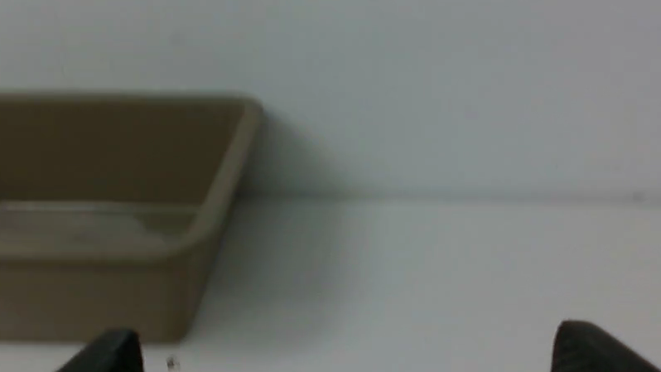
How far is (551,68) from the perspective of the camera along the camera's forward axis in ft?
1.934

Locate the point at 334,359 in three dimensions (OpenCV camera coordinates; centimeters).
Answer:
(0.2, 11.1, 48.1)

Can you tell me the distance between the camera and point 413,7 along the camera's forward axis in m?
0.574

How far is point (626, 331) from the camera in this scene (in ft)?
1.631

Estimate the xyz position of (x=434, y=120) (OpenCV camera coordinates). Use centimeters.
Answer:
(8.6, -5.4, 61.9)

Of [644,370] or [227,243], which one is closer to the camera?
[644,370]

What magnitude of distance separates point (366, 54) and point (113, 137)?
220 mm

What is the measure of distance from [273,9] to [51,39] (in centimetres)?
18.6

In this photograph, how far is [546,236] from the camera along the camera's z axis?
0.596 metres

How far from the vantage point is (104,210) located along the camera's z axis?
2.114 ft

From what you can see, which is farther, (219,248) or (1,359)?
(219,248)

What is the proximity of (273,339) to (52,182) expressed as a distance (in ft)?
0.879

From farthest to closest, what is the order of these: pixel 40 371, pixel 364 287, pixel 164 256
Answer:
pixel 364 287 > pixel 40 371 > pixel 164 256

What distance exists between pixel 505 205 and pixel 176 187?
28.0cm

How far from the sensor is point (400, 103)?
61.4 cm

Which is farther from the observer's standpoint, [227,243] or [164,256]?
[227,243]

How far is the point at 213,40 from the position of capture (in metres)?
0.601

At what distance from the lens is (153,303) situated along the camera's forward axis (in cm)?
46.4

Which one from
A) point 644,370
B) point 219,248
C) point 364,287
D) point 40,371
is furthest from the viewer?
point 219,248

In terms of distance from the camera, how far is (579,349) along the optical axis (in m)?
0.105

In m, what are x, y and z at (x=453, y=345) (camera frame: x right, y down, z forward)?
(0.080, 0.103, 0.490)

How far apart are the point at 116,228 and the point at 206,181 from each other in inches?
3.27

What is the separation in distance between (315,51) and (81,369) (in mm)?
518
